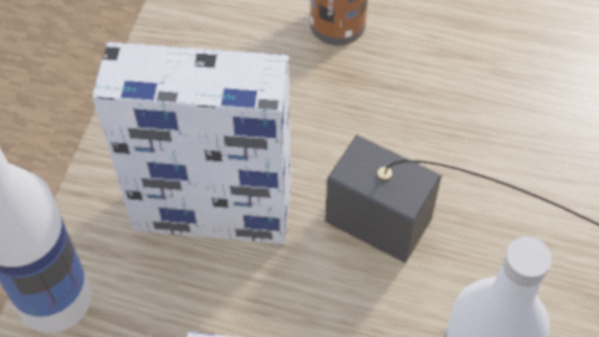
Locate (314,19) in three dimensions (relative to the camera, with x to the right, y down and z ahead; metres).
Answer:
(0.017, -0.176, 1.137)

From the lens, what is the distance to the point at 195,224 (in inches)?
39.22

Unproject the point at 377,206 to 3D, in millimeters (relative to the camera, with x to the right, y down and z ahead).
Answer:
(75, 37, 939)

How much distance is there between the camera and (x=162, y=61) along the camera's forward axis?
83.6 centimetres

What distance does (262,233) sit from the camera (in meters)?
0.998

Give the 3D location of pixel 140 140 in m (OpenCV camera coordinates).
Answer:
(-0.144, -0.025, 0.869)

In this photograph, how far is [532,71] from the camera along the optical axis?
1132 mm

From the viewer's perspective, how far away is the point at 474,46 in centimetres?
115.2

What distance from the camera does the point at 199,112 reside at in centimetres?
82.1

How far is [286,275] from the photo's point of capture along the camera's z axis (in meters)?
0.995

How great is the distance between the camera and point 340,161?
37.69 inches

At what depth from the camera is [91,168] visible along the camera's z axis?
1063 mm

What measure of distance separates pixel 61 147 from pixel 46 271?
1089mm
